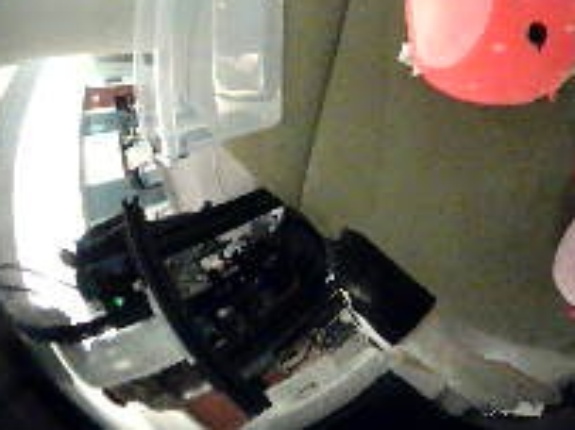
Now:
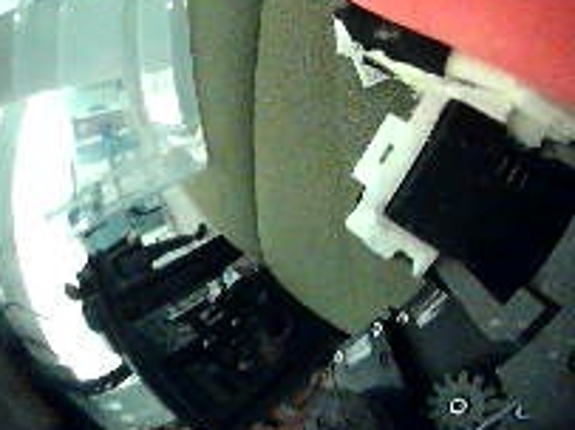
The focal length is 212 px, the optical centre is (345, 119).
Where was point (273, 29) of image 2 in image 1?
[352, 41]
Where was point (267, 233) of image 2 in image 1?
[316, 173]
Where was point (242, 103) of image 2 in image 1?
[320, 80]
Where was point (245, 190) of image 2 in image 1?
[306, 140]
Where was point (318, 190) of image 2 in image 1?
[366, 133]
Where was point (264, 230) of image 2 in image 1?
[314, 171]
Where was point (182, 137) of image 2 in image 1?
[270, 98]
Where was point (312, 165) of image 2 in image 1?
[365, 118]
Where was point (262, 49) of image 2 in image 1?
[343, 51]
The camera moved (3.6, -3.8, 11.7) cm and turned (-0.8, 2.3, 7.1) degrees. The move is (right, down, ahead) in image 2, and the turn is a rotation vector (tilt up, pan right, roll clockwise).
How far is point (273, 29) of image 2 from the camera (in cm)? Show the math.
Match in image 1: (352, 41)
Lens distortion: too large to triangulate
Depth ≈ 13.3 cm
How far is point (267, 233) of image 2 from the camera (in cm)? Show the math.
Match in image 1: (316, 173)
Lens distortion: too large to triangulate
Depth ≈ 20.2 cm
